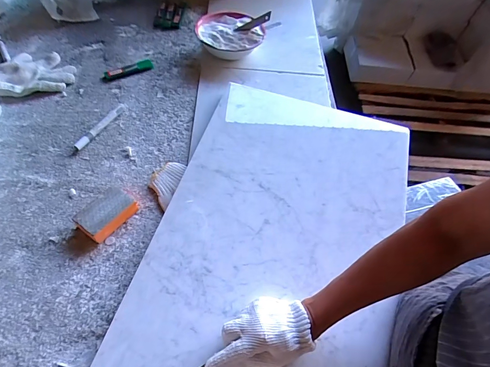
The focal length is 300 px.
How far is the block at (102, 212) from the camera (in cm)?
52.3
